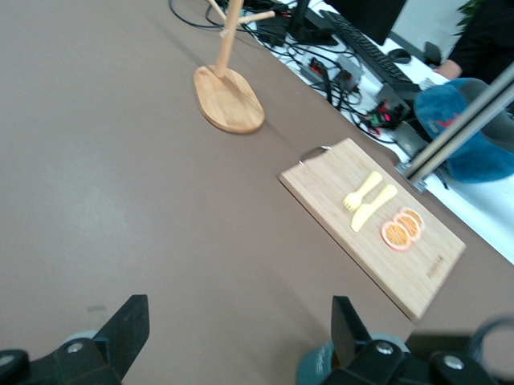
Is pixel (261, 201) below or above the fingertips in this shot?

Pixel (261, 201) appears above the fingertips in the shot.

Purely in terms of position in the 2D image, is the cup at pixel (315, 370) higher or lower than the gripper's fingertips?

In the 2D image, the cup at pixel (315, 370) appears lower than the gripper's fingertips.

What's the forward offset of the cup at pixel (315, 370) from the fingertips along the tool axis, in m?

Approximately 0.172 m.

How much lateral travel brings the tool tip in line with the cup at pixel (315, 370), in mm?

Estimate: 73 mm to the right.

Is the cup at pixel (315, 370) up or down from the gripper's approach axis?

Move down.

